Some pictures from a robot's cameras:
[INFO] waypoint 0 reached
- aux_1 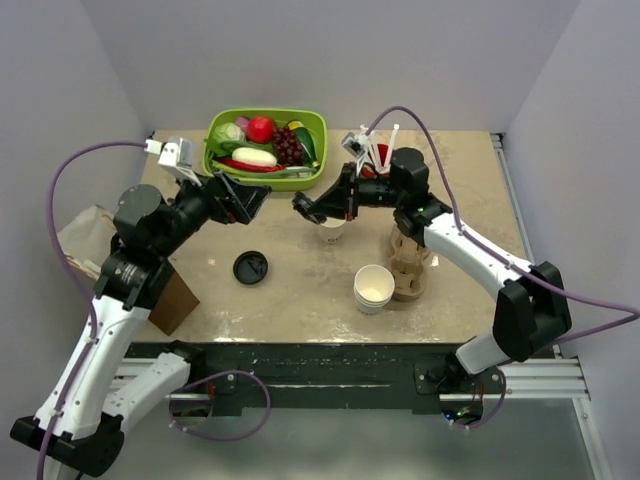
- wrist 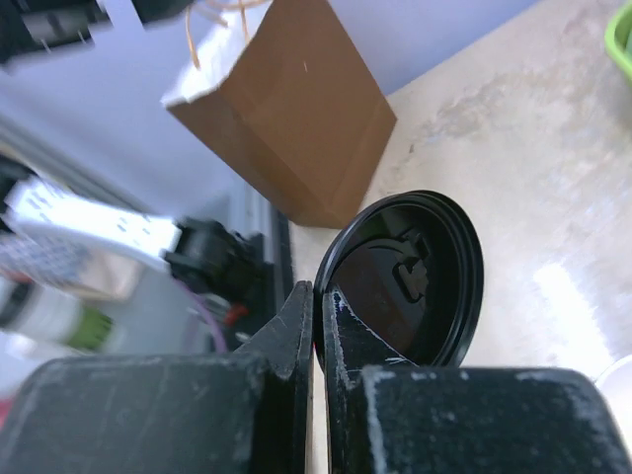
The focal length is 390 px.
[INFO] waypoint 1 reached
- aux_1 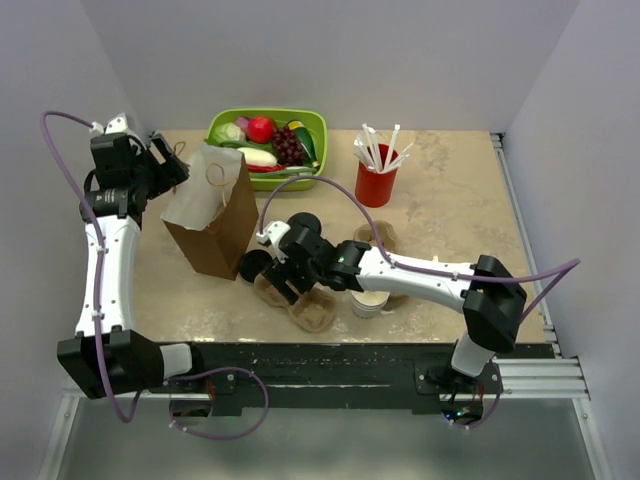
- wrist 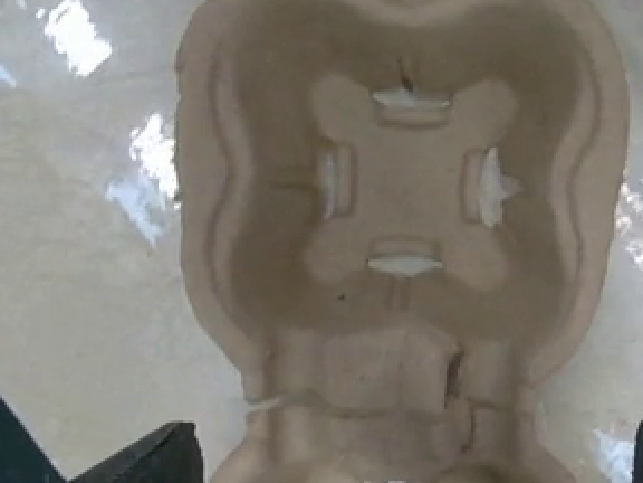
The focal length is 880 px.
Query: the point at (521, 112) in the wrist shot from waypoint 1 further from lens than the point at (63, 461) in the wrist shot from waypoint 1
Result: No.
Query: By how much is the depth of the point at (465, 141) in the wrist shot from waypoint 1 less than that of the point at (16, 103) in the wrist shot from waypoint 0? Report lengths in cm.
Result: 39.1cm.
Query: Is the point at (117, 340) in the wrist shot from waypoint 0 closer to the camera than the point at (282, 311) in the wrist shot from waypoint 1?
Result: No.
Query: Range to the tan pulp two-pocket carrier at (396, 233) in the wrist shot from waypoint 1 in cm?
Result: 25.0cm.
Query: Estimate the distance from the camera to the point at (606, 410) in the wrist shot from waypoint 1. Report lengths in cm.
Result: 24.5cm.
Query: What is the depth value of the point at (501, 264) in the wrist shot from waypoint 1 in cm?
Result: 23.7cm.
